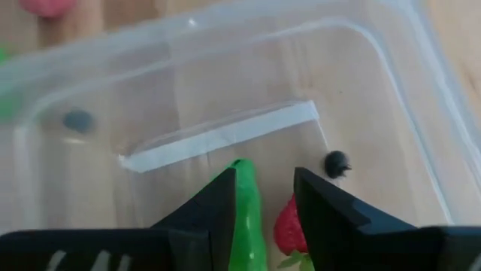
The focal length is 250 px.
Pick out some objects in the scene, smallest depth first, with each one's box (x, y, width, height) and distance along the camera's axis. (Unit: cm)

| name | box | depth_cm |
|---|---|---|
| bright green object | [228, 159, 40, 112] | 12.1 |
| red toy strawberry | [274, 194, 40, 77] | 12.9 |
| small black berry | [324, 151, 28, 28] | 14.1 |
| bright green object | [0, 49, 22, 73] | 15.2 |
| clear plastic container | [0, 0, 481, 242] | 15.3 |
| small black berry | [62, 109, 32, 25] | 15.3 |

